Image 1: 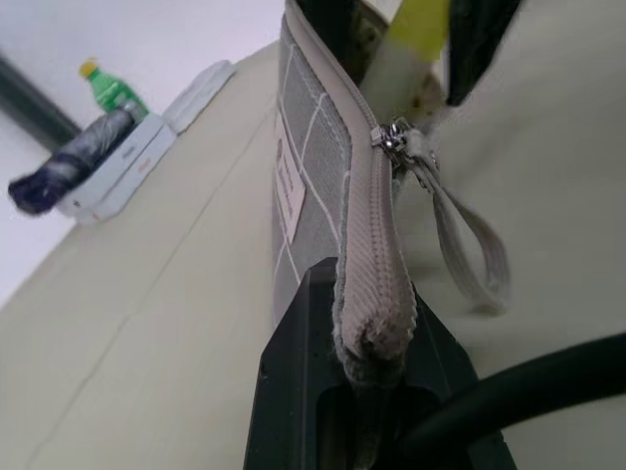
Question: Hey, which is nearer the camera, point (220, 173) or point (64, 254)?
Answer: Point (220, 173).

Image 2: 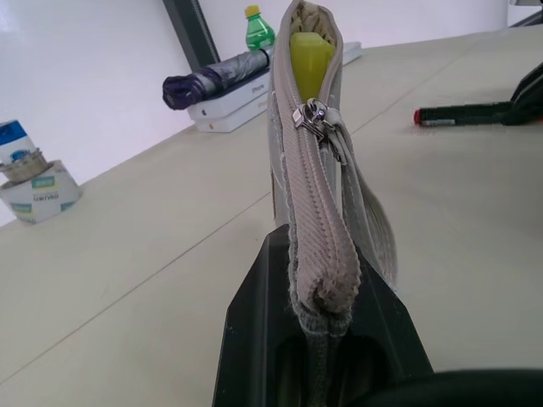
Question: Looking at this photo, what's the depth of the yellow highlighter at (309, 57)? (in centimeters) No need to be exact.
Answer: 12 cm.

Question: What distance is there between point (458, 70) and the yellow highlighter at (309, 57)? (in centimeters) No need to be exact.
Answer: 42 cm.

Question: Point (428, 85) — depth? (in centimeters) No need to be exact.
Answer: 44 cm.

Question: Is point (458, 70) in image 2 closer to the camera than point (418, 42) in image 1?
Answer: Nope.

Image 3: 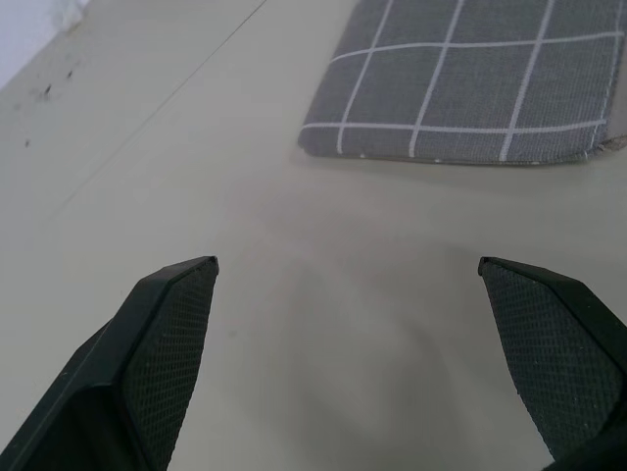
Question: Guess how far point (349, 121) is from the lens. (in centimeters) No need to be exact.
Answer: 17 cm.

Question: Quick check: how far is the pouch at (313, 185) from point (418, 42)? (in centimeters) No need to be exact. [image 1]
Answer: 7 cm.

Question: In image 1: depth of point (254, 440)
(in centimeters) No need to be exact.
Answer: 6 cm.

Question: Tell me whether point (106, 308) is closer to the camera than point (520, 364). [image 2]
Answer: Nope.

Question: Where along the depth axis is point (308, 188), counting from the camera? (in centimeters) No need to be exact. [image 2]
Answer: 7 cm.

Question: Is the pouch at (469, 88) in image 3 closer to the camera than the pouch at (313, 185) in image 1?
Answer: Nope.

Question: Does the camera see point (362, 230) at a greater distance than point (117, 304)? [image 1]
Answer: Nope.

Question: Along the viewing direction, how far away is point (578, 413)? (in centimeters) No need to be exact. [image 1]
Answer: 9 cm.

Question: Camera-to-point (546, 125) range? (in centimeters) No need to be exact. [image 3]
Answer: 12 cm.

